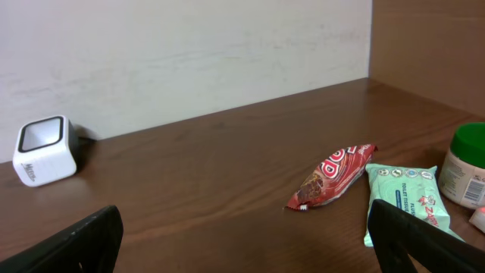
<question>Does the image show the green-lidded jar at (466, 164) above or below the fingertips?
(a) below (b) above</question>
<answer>b</answer>
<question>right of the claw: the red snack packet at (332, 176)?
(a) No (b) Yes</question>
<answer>b</answer>
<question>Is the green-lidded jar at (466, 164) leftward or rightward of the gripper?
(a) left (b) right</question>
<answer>b</answer>
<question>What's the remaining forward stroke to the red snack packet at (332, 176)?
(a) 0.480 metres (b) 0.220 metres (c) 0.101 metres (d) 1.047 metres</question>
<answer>b</answer>
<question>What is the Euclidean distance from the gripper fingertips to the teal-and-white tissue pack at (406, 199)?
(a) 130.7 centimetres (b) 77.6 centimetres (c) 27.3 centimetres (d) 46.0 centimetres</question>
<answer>c</answer>
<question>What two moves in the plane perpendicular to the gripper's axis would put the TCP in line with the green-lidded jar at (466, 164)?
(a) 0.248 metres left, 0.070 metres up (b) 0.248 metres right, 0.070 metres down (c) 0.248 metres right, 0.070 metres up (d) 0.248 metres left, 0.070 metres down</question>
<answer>b</answer>
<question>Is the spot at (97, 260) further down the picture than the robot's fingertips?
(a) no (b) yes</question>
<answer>b</answer>
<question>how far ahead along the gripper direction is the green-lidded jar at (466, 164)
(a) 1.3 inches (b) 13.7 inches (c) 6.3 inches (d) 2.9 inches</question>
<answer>c</answer>
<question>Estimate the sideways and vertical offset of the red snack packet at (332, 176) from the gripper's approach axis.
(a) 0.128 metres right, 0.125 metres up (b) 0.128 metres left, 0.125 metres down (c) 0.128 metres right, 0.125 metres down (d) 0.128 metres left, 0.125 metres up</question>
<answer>c</answer>
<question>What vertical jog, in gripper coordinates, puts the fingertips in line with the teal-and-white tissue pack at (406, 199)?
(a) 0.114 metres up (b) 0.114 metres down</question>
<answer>b</answer>
